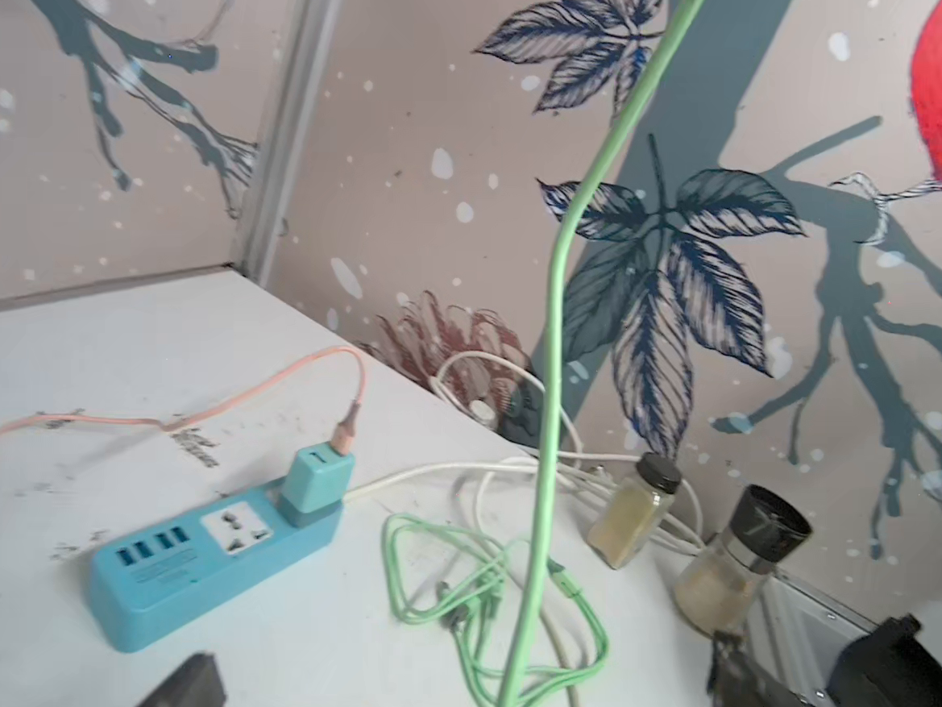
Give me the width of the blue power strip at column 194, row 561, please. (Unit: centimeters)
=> 5.8 cm
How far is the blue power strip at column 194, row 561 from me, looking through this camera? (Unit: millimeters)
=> Looks like 319 mm.
